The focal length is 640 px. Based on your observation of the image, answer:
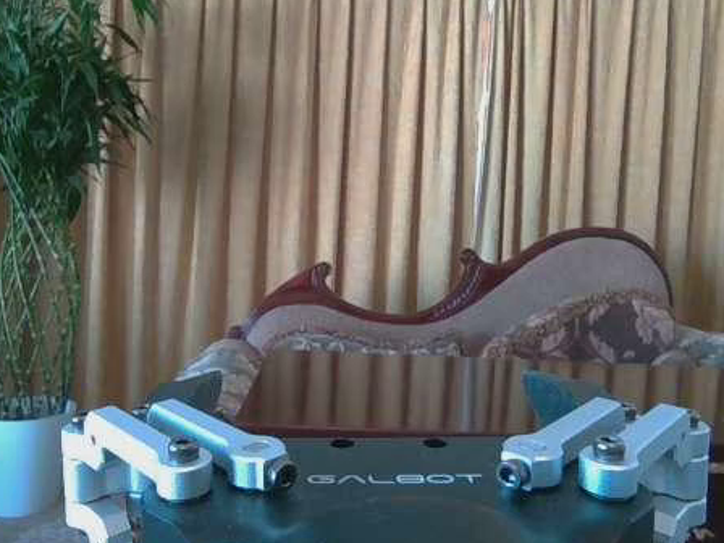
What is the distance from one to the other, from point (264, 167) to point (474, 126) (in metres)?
0.997

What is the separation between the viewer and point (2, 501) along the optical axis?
85.59 inches

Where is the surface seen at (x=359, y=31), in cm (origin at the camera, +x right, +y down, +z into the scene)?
(-1.2, -111.5, 289.3)

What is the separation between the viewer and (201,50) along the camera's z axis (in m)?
2.848

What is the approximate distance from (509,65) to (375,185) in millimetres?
849

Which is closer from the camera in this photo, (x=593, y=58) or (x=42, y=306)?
(x=42, y=306)

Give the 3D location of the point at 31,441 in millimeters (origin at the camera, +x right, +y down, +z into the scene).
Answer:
(-1130, 582, 2160)

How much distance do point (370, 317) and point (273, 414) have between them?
1.567 m

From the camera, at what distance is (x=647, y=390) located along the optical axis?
1.099m

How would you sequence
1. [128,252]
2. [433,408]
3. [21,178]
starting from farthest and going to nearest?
[128,252] > [21,178] > [433,408]

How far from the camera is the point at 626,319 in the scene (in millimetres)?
2222

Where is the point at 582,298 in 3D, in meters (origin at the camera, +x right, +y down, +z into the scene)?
(0.774, 0.091, 2.268)

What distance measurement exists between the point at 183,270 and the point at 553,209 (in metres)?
1.781

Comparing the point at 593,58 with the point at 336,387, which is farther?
the point at 593,58

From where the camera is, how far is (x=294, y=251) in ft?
9.676

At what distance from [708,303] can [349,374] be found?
259.9cm

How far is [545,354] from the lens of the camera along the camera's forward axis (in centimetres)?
219.7

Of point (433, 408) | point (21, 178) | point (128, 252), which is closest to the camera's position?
point (433, 408)

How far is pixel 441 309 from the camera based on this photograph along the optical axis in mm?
2474

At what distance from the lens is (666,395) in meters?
1.072

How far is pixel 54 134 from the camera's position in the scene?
6.919ft

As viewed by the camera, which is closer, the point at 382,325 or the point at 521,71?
the point at 382,325

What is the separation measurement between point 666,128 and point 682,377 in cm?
223.3
